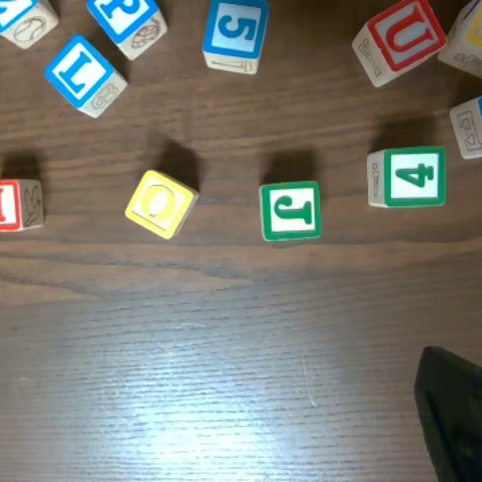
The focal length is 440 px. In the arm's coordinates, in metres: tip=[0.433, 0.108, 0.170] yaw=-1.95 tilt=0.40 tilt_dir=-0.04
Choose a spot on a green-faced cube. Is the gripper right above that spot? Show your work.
Green-faced cube: pixel (407, 173)
Going straight down, the gripper lands at: (222, 281)
Gap right in the picture ≈ 0.095 m
Gap up in the picture ≈ 0.062 m
Picture right, in the arm's axes = (cos(yaw), sin(yaw)) = (cos(-1.95), sin(-1.95)) = (-0.370, -0.929)
Picture up, in the arm's axes = (-sin(yaw), cos(yaw)) = (0.929, -0.370)
Move = gap right × picture right + gap up × picture up = 0.095 × (-0.370, -0.929) + 0.062 × (0.929, -0.370) = (0.022, -0.111) m
New position = tip + move = (0.433, 0.108) + (0.022, -0.111) = (0.455, -0.003) m
Distance to move = √(0.022² + (-0.111)²) = 0.113 m
Lined up (within 0.02 m)? 0.113 ≥ 0.02, so no
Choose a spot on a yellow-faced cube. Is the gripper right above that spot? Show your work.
Yellow-faced cube: pixel (164, 198)
Going straight down, the gripper lands at: (222, 281)
Gap right in the picture ≈ -0.030 m
Gap up in the picture ≈ 0.049 m
Picture right, in the arm's axes = (cos(yaw), sin(yaw)) = (cos(-1.95), sin(-1.95)) = (-0.370, -0.929)
Picture up, in the arm's axes = (-sin(yaw), cos(yaw)) = (0.929, -0.370)
Move = gap right × picture right + gap up × picture up = -0.030 × (-0.370, -0.929) + 0.049 × (0.929, -0.370) = (0.057, 0.010) m
New position = tip + move = (0.433, 0.108) + (0.057, 0.010) = (0.490, 0.118) m
Distance to move = √(0.057² + 0.010²) = 0.058 m
Lined up (within 0.02 m)? 0.058 ≥ 0.02, so no
